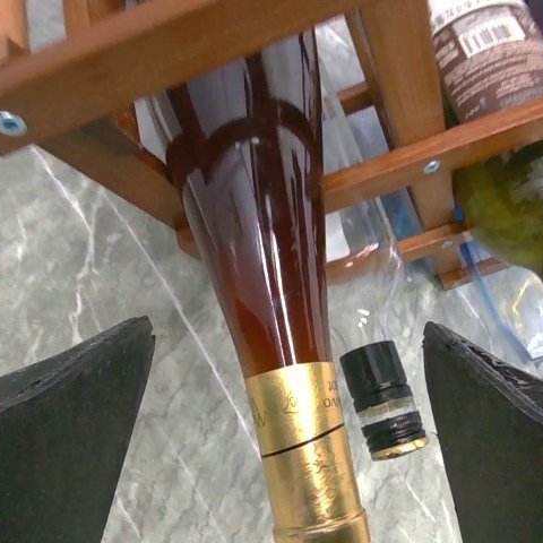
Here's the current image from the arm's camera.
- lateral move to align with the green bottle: right by 4 inches
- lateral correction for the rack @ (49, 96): left by 2 inches
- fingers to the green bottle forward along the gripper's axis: 4 inches
